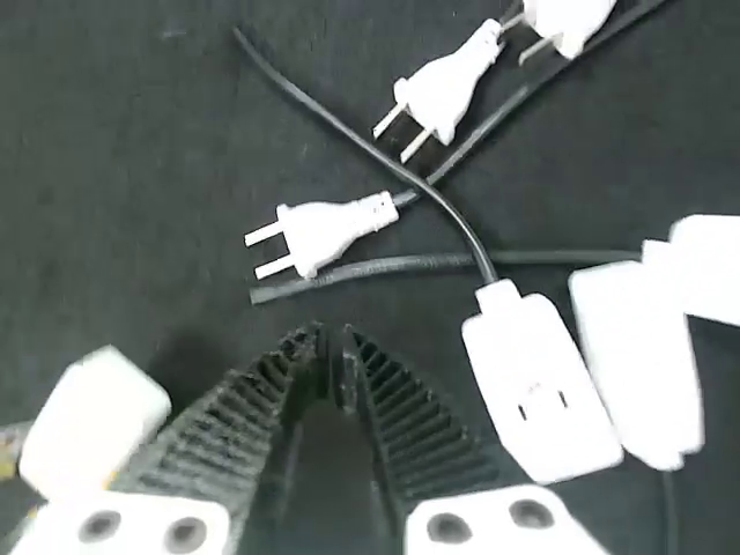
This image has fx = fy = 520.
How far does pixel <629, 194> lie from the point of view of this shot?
The camera is 16.4 cm from pixel <629, 194>.
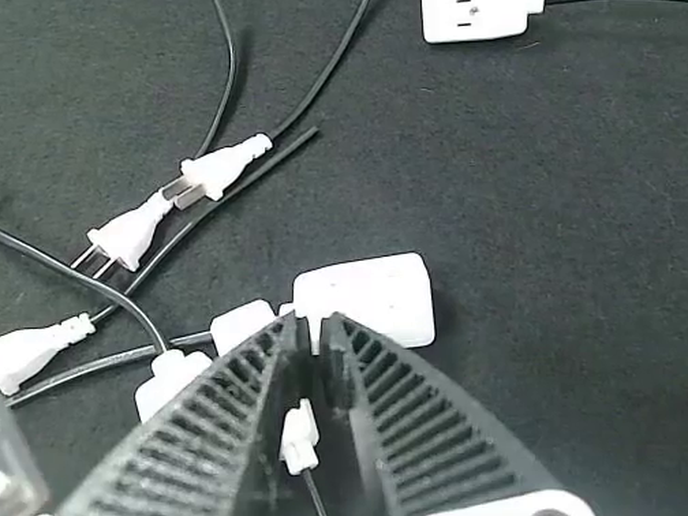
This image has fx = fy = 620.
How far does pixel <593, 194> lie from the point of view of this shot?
The camera is 24.6 cm from pixel <593, 194>.
